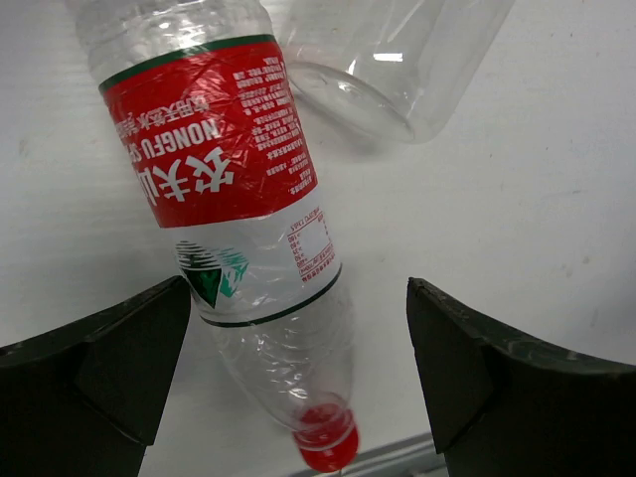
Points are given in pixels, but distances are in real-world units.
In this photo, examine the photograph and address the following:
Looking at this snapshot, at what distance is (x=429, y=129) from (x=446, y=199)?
0.135 ft

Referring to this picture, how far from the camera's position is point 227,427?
217 millimetres

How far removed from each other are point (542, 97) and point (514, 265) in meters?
0.103

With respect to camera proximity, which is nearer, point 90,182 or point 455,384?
point 455,384

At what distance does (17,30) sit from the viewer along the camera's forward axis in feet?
0.470

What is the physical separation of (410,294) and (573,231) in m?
0.186

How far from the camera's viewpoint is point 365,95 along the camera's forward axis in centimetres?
19.1

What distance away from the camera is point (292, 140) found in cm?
13.0

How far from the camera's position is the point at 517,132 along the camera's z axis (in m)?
0.226

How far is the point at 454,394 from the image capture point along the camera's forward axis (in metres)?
0.099

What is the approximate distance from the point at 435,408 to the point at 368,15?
16.8cm

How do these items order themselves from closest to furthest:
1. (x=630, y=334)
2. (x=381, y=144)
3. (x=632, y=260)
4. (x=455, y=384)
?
(x=455, y=384)
(x=381, y=144)
(x=632, y=260)
(x=630, y=334)

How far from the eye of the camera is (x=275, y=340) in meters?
0.148

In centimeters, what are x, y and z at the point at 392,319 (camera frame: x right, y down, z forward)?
(4.9, 4.6, 23.3)

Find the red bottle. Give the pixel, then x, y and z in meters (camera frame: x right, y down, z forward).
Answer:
(231, 179), at (-0.024, -0.019, 0.120)

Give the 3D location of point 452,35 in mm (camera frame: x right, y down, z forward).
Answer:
(73, -106, 198)

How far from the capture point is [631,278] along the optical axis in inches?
11.53

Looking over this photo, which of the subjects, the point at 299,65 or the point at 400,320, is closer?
the point at 299,65
